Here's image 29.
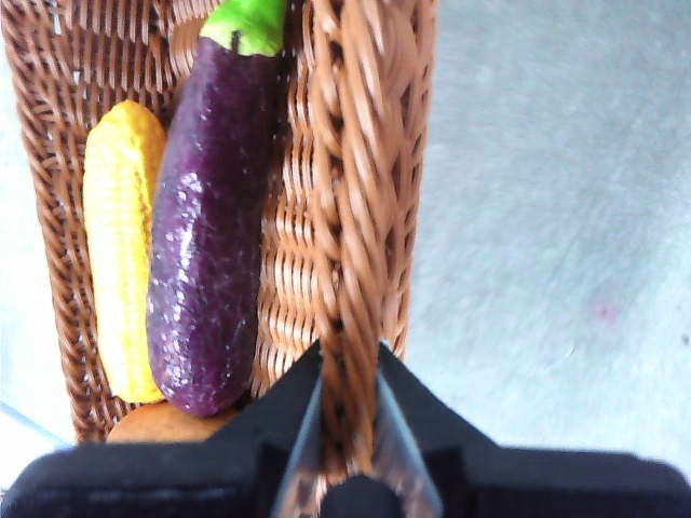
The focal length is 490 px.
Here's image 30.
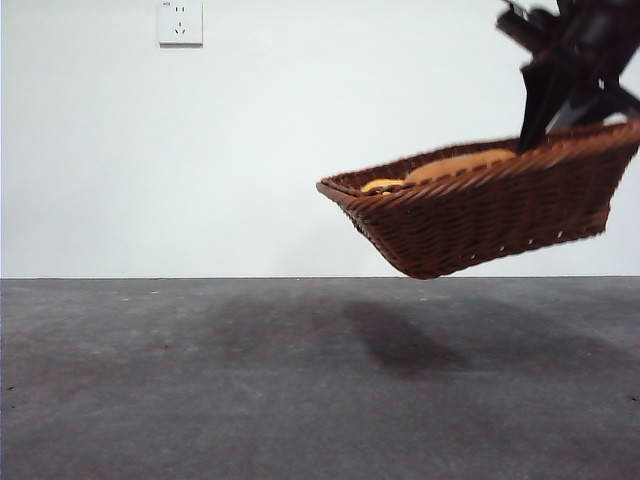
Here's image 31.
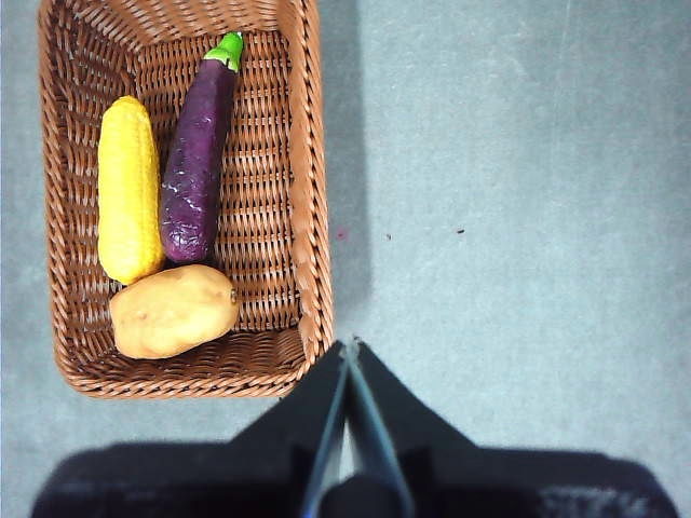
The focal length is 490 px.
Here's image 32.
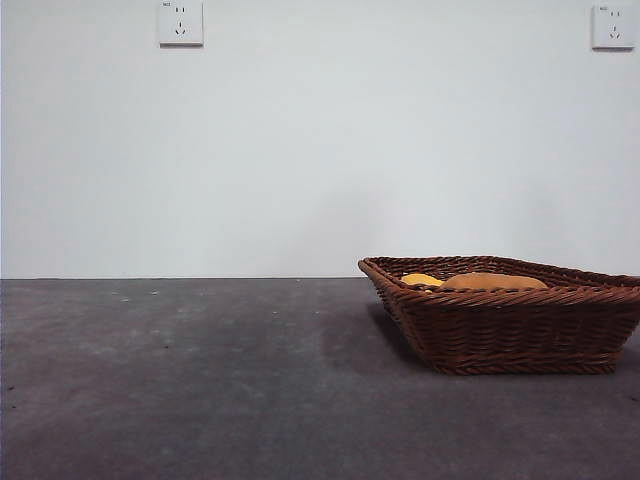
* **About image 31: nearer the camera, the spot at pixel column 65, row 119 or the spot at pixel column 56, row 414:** the spot at pixel column 65, row 119
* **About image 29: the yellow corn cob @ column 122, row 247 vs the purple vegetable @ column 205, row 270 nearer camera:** the purple vegetable
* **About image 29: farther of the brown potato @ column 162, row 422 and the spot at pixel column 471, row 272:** the spot at pixel column 471, row 272
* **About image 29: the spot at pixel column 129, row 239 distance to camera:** 20.1 centimeters
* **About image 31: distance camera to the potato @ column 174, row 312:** 31.6 centimeters
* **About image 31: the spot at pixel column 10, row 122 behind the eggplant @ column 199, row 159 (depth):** 7.8 centimeters
